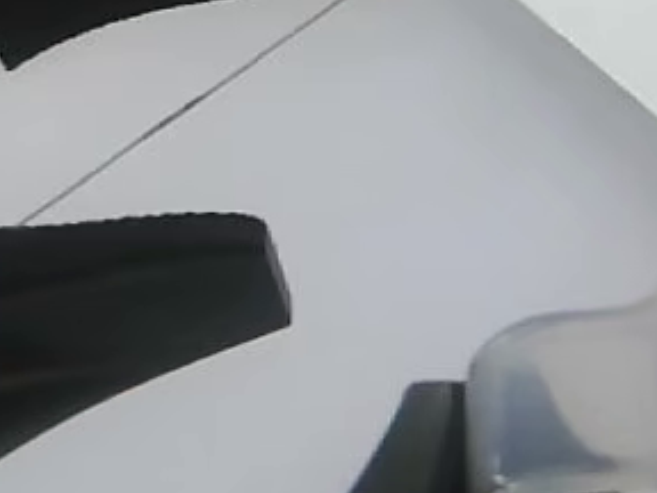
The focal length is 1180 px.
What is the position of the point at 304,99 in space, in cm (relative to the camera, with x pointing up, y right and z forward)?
(11.3, -1.8, 90.7)

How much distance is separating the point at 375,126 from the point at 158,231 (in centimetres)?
69.6

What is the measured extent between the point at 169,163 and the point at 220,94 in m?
0.066

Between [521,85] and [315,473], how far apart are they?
304 mm

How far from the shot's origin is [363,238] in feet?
2.695

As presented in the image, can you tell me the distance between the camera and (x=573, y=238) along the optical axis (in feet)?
2.485

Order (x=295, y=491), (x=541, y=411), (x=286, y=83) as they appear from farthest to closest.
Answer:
(x=286, y=83)
(x=295, y=491)
(x=541, y=411)

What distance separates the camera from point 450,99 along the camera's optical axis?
85.1cm

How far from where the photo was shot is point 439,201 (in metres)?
0.811

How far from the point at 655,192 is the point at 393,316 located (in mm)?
191

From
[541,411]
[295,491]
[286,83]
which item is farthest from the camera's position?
[286,83]

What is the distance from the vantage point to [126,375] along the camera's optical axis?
192 mm

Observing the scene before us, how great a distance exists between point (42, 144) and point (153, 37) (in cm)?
12.3

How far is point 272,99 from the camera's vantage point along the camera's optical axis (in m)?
0.919

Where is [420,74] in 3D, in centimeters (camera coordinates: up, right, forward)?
(12.9, 6.8, 87.5)

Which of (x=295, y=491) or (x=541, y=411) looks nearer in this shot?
(x=541, y=411)

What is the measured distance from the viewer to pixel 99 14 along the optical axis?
0.924ft

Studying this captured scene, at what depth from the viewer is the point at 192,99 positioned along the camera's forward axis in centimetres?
94.3

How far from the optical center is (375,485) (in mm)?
98

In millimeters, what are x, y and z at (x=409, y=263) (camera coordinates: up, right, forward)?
(-12, 55, 798)

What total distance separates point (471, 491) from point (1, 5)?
0.211 meters

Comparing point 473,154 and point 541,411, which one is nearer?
point 541,411
